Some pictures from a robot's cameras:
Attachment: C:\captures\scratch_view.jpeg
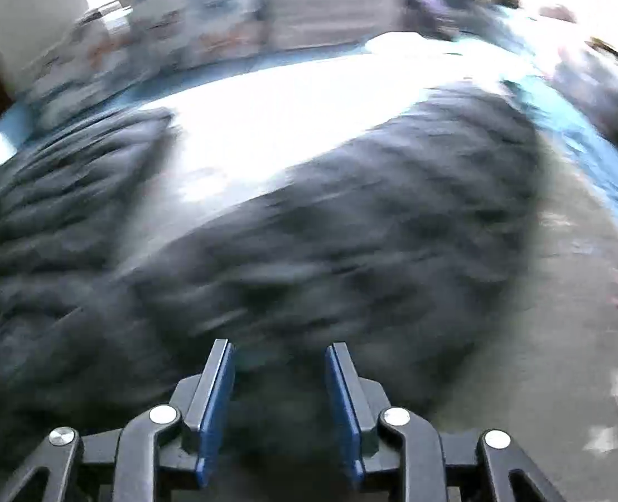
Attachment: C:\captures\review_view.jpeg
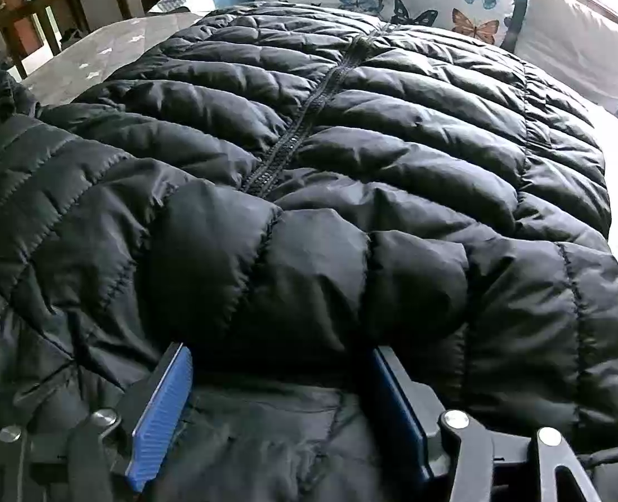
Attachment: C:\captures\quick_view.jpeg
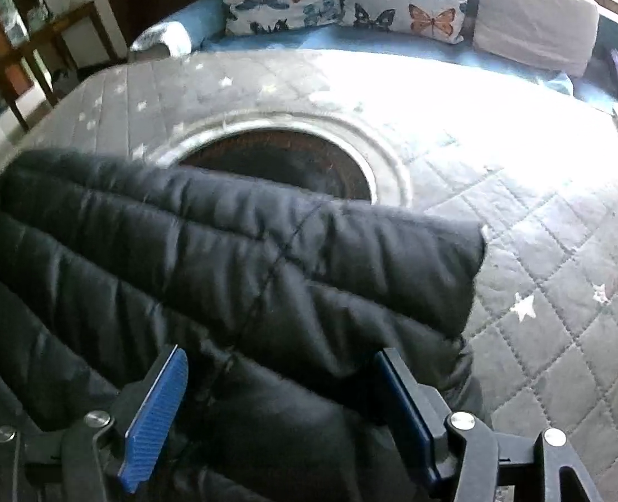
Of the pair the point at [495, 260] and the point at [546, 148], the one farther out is the point at [546, 148].
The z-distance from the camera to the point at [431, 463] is 2.6 inches.
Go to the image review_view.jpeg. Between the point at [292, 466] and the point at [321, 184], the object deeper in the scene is the point at [321, 184].
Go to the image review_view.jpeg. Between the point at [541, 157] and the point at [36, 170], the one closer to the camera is the point at [36, 170].
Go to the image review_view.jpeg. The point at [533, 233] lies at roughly 5.8 inches from the camera.
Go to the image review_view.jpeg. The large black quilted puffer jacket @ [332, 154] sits 7.1 inches from the camera.
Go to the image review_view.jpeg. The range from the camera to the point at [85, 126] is 7.2 inches.
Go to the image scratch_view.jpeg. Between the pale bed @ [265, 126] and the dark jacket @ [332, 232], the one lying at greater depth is the pale bed.
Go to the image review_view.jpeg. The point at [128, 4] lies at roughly 71.8 inches from the camera.
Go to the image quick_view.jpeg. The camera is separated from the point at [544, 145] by 12.4 inches.
